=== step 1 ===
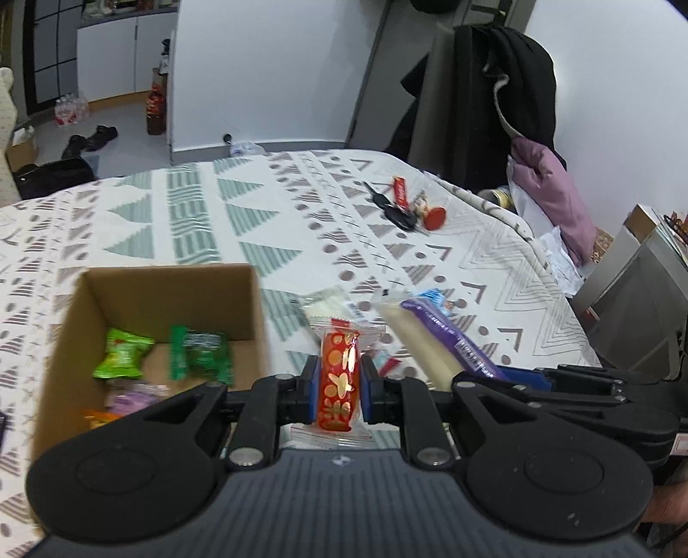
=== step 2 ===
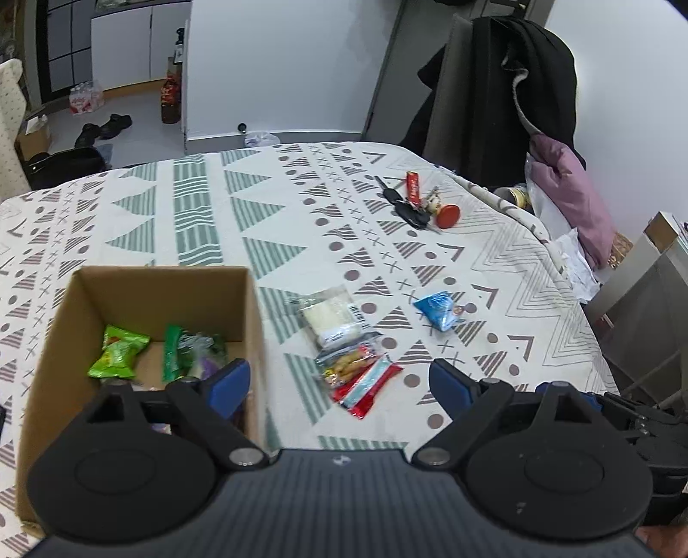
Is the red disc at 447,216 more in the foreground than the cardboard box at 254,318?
no
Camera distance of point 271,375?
11.0 inches
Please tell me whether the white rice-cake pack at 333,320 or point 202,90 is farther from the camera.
point 202,90
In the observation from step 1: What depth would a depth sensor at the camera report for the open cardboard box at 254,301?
8.9 inches
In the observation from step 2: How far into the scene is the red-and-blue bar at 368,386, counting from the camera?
10.8 inches
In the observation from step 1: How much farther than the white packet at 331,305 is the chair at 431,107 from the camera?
11.8 inches
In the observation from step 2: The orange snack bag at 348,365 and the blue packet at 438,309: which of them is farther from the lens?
the blue packet
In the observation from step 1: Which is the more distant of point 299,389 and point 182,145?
point 182,145
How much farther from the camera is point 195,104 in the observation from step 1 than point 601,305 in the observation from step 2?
28.4 inches
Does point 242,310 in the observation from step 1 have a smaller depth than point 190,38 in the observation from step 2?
yes
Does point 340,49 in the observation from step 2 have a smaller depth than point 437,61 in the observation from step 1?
no
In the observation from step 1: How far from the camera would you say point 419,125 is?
25.9 inches
